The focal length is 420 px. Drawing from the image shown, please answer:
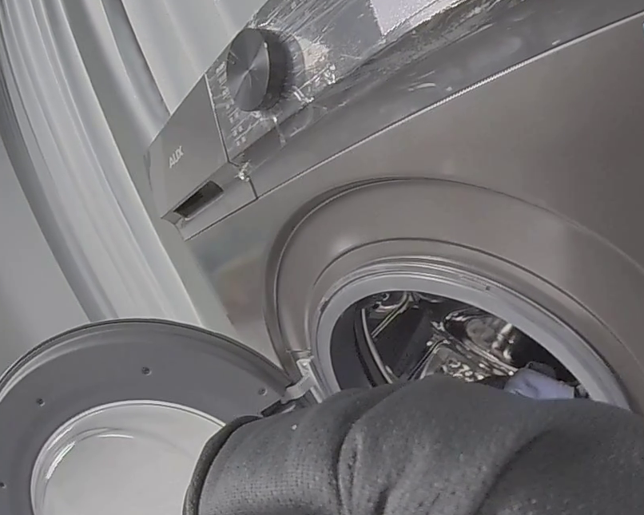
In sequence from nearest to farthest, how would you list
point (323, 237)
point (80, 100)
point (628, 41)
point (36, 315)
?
1. point (628, 41)
2. point (323, 237)
3. point (80, 100)
4. point (36, 315)

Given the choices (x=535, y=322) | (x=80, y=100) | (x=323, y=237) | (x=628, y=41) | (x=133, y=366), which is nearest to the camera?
(x=628, y=41)

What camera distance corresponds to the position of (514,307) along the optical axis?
248 millimetres

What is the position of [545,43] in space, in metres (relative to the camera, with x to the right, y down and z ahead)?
(0.100, -0.100, 0.159)

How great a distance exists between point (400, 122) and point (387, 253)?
109 mm

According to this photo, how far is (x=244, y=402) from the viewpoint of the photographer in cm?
45.4

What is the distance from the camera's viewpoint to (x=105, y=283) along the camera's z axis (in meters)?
2.141

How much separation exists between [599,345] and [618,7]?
0.632ft

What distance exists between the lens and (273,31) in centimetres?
26.9

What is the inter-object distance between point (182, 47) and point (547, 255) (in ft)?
3.945

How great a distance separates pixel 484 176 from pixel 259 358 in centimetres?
34.7

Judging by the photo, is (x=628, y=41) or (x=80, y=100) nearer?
(x=628, y=41)

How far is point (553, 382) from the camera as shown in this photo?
0.505 m

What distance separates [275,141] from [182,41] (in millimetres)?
1015

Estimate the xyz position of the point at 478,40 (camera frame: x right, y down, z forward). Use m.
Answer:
(0.074, -0.107, 0.179)

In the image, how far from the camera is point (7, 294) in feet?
10.606

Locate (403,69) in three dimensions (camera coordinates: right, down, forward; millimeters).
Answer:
(43, -105, 214)

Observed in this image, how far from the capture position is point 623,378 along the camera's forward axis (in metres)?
0.217

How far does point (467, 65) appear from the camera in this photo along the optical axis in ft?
0.621

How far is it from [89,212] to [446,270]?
193.8cm

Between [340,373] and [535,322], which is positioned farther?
[340,373]

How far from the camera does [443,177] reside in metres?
0.234
